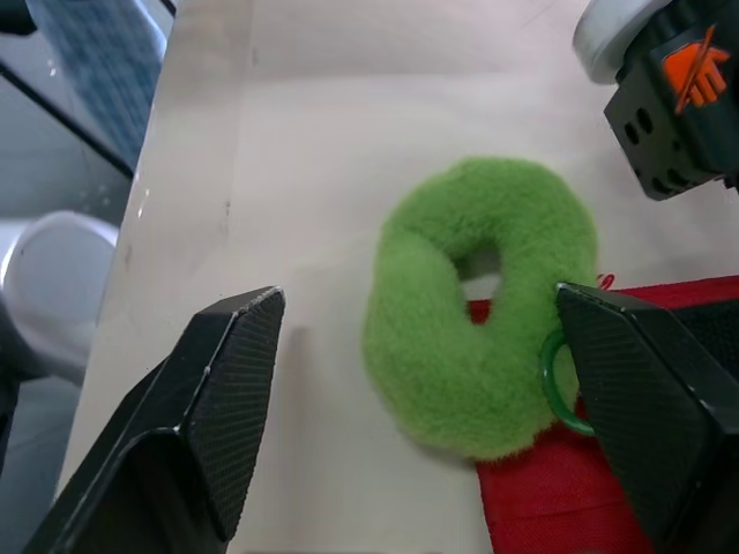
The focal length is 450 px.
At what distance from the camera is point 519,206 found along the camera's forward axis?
0.114 m

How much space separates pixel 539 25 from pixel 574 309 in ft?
0.490

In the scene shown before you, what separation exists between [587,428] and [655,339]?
0.117ft

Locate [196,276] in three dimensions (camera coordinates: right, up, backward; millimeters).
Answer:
(-50, 0, -127)

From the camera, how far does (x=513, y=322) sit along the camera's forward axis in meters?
0.106

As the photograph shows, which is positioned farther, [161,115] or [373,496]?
[161,115]

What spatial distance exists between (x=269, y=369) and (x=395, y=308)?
0.034 metres

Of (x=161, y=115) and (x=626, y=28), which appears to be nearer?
(x=626, y=28)

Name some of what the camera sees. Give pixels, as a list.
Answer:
- fuzzy green ring (480, 305)

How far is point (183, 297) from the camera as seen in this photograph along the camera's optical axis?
0.408 feet

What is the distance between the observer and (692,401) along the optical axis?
0.059 metres

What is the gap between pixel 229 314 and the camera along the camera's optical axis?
0.245 ft

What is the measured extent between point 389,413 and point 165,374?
56 millimetres

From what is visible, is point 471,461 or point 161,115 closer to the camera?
point 471,461

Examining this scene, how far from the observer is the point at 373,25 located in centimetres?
18.5

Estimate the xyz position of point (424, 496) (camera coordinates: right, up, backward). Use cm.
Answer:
(1.2, -4.8, -9.8)

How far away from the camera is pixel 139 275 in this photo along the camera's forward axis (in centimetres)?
12.7

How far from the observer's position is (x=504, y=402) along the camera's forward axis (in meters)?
0.098
